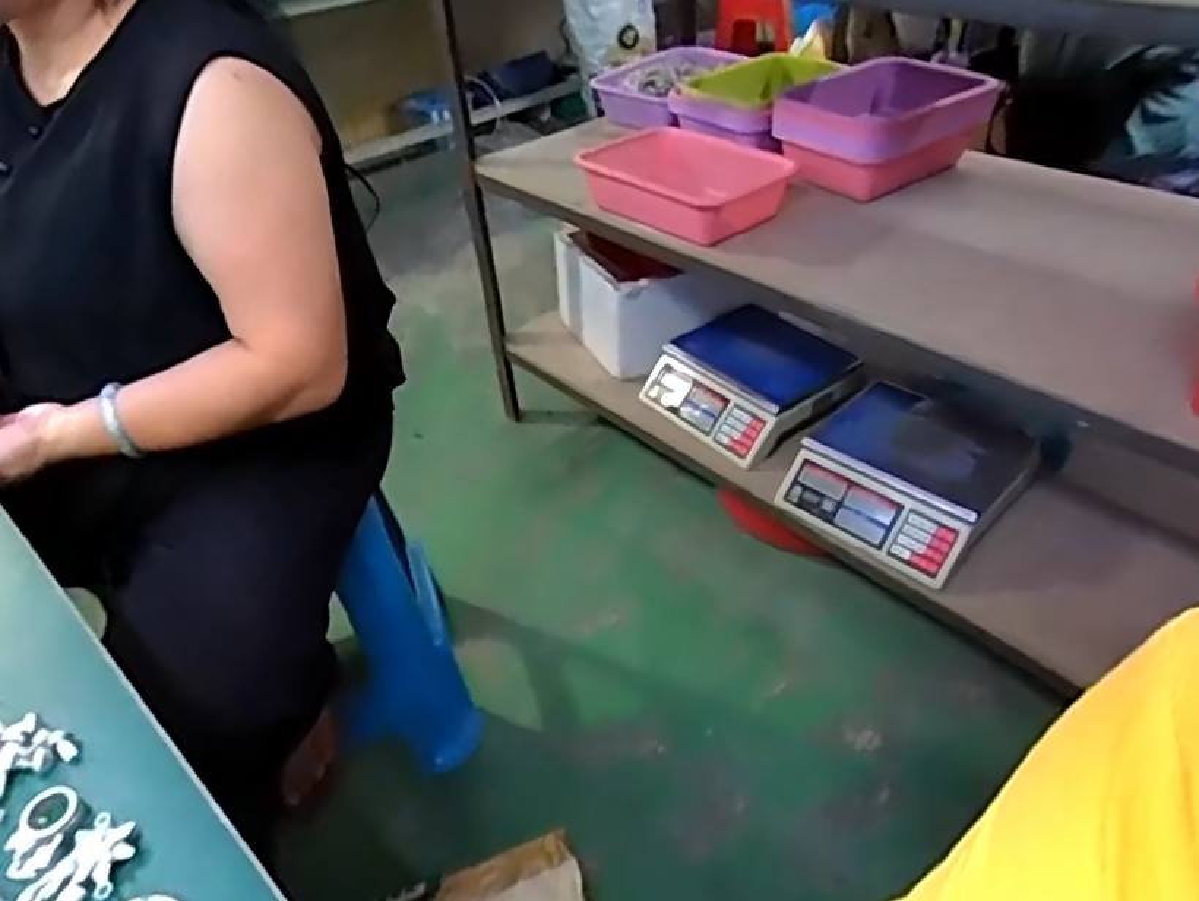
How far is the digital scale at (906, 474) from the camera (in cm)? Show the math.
Edge pixels: (814, 428), (995, 520)
Actual size ~ 29.4 cm
Size in the image = sqrt((995 - 814)**2 + (520 - 428)**2) = 203 px
Focal length ~ 820 px
Depth = focal length * actual size / size in the image = 820 * 29.4 / 203 = 118.8 cm
